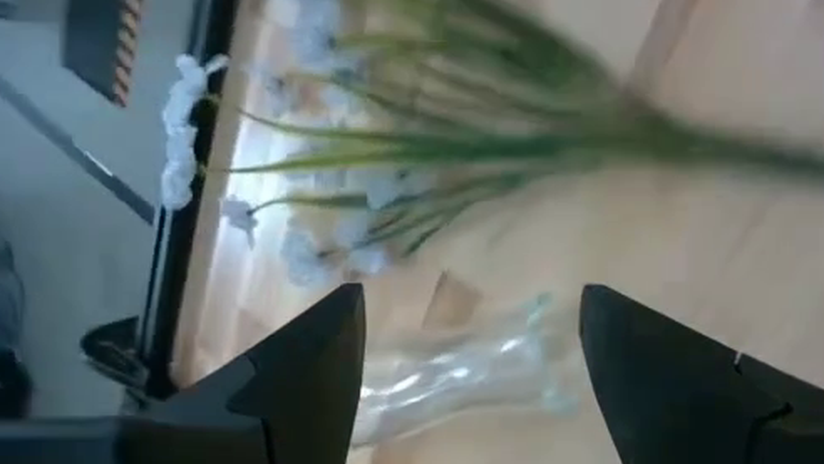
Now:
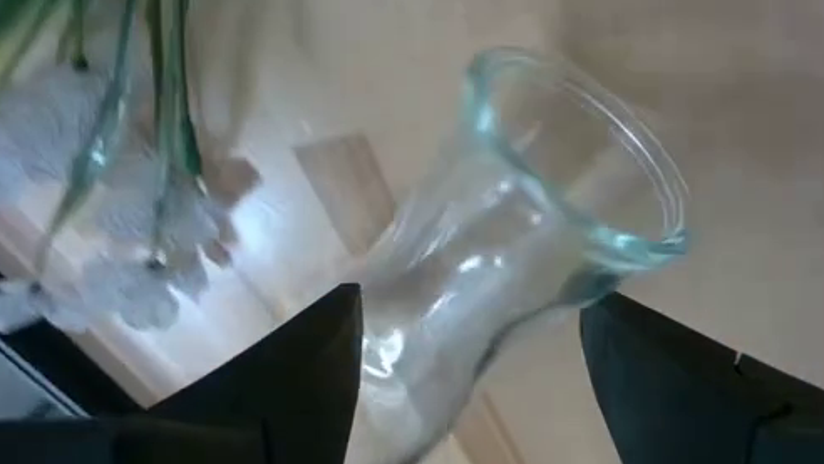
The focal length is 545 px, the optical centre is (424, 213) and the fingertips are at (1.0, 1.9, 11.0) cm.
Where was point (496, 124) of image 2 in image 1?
[537, 319]
